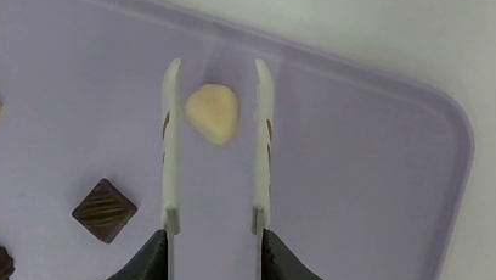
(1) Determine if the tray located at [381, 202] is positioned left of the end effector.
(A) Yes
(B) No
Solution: (B) No
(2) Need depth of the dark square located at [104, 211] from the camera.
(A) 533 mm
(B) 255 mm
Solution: (B) 255 mm
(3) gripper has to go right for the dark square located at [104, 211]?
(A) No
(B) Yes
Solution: (A) No
